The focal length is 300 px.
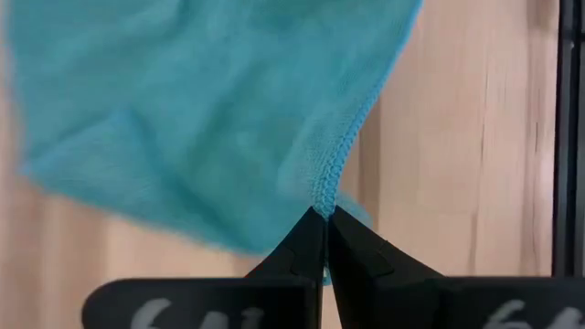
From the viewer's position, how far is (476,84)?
8.33 inches

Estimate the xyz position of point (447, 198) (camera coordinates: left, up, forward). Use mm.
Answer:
(-108, -22, 209)

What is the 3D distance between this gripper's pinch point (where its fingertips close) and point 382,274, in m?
0.052

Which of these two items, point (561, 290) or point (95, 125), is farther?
point (95, 125)

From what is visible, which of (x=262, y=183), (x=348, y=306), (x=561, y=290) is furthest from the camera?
(x=262, y=183)

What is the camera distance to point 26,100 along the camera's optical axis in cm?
20.4

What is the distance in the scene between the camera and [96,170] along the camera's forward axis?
190mm

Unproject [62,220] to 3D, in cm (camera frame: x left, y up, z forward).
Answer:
(16.2, -3.7, 20.4)

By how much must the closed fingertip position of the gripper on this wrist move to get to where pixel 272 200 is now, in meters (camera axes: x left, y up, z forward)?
(0.024, -0.002, 0.079)

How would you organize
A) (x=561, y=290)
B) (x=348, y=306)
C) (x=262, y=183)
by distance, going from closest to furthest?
(x=561, y=290)
(x=348, y=306)
(x=262, y=183)

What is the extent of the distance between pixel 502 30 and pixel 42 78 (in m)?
0.327

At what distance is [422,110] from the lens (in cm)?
21.1

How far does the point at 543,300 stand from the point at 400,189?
18.0 centimetres

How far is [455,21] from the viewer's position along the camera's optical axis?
0.213 metres

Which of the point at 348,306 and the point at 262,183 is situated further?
the point at 262,183

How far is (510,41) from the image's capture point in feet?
0.698

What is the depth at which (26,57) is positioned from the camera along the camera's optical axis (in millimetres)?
203

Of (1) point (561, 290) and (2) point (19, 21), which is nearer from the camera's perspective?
(1) point (561, 290)

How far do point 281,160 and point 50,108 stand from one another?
0.163 metres

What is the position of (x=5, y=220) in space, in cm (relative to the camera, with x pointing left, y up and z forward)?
(20.1, -3.7, 20.3)

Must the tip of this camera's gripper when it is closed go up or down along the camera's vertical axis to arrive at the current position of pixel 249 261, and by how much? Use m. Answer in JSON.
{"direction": "down", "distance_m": 0.043}

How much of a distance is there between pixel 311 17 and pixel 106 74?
142mm

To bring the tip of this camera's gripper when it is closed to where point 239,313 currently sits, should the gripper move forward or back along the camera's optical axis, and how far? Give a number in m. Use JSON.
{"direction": "back", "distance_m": 0.074}

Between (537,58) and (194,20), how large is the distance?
9.61 inches

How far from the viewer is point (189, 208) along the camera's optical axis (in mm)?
192

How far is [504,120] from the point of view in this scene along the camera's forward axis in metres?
0.211

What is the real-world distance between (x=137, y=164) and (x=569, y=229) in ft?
0.992
